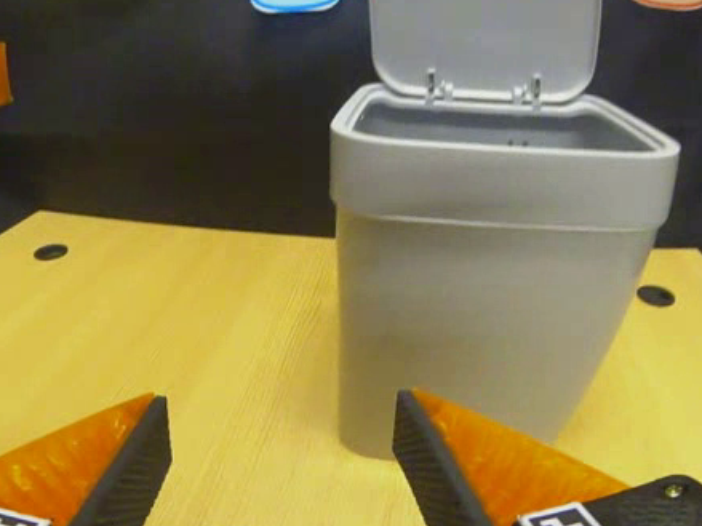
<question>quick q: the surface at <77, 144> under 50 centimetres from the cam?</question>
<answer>Nope</answer>
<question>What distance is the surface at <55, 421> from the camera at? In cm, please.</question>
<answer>The surface at <55, 421> sits about 34.7 centimetres away.</answer>
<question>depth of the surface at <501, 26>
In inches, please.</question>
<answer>Around 14.3 inches.</answer>
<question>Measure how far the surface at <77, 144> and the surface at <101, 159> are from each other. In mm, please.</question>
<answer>Roughly 49 millimetres.</answer>
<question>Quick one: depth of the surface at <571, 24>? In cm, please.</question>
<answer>Approximately 34.9 centimetres.</answer>
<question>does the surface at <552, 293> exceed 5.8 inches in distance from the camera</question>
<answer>Yep</answer>
